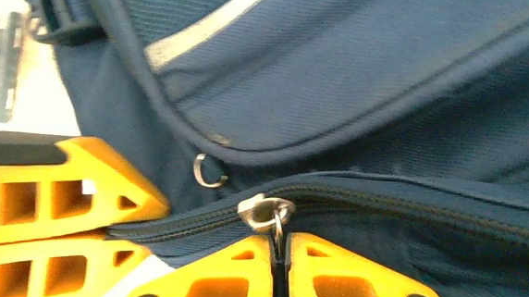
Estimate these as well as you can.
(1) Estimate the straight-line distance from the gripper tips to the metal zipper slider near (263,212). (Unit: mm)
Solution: approximately 14 millimeters
